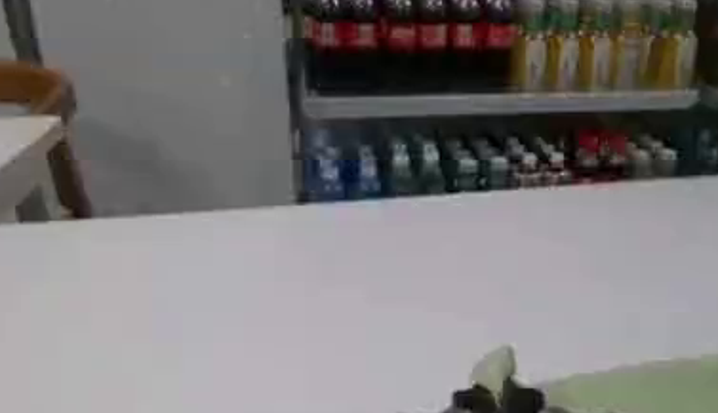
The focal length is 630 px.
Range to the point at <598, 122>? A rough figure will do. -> 154 cm.
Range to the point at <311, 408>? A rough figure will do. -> 33 cm.
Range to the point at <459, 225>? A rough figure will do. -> 53 cm.
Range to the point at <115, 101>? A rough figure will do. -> 181 cm.
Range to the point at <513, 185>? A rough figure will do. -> 142 cm.
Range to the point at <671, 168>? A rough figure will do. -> 143 cm.
